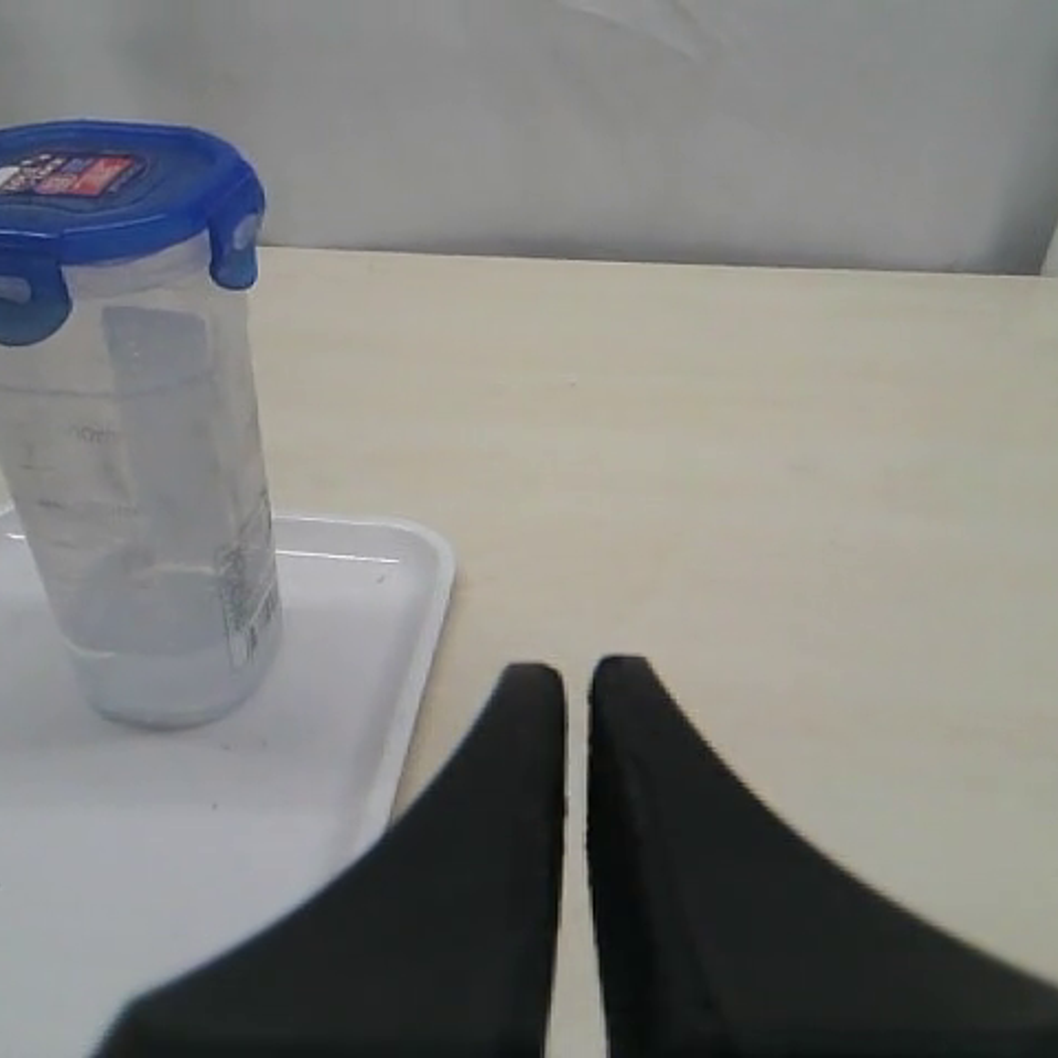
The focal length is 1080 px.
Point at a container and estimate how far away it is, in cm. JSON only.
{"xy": [87, 247], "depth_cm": 25.0}
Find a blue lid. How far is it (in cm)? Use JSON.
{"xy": [34, 199], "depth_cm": 26.4}
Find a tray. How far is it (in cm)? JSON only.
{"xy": [42, 858], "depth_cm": 32.1}
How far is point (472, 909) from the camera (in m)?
0.068
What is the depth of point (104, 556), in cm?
31.5
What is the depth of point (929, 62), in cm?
67.5
